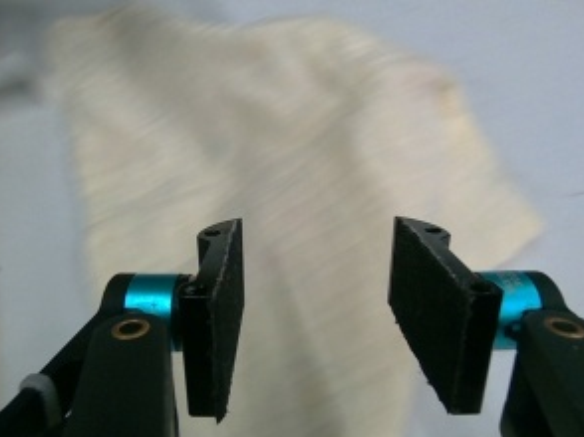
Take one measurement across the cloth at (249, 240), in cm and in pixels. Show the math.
Actual span ≈ 21.3 cm
Endpoints: (91, 272), (512, 188)
Apparent span = √((512 - 91)² + (272 - 188)²) = 429 px
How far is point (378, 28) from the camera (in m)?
0.311
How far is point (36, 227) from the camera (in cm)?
20.9
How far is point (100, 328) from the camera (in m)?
0.067
